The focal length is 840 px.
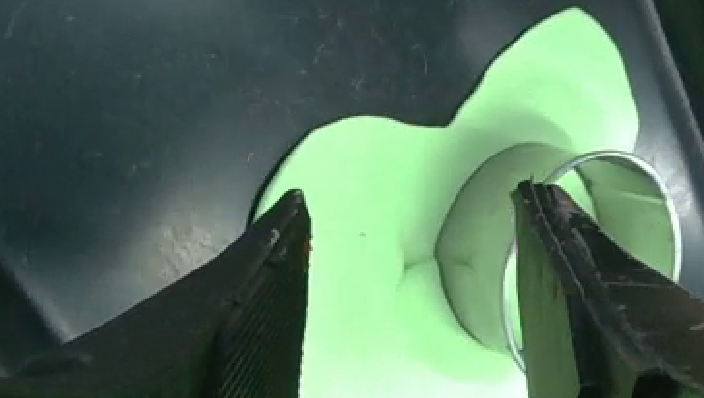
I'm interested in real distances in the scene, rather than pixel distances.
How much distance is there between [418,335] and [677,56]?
0.448 feet

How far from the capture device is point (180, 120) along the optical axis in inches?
8.43

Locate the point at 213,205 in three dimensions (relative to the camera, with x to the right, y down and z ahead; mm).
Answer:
(-35, 1, 222)

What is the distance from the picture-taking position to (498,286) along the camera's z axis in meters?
0.24

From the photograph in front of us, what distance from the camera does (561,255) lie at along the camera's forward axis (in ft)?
0.37

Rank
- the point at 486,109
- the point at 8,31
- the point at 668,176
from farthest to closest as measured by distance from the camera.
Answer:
the point at 668,176 → the point at 486,109 → the point at 8,31

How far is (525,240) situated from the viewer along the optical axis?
0.13m

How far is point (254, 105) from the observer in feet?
0.73

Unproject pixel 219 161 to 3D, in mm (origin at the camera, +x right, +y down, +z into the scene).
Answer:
(-34, -10, 221)

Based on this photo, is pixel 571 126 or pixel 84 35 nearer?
pixel 84 35

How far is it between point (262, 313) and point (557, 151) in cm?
18.2

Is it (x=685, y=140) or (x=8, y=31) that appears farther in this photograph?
(x=685, y=140)

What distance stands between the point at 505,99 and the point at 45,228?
13.6 cm

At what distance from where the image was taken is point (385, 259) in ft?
0.80

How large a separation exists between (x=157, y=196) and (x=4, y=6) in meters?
0.06

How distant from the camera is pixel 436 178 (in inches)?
9.81

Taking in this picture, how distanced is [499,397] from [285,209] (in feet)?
0.53

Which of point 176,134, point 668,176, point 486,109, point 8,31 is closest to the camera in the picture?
point 8,31

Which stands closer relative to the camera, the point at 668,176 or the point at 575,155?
the point at 575,155

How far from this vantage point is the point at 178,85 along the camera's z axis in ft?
0.70

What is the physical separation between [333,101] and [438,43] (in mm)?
38

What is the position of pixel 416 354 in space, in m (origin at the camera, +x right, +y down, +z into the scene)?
(0.020, 0.046, 0.255)

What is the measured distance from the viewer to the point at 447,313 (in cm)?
25.7
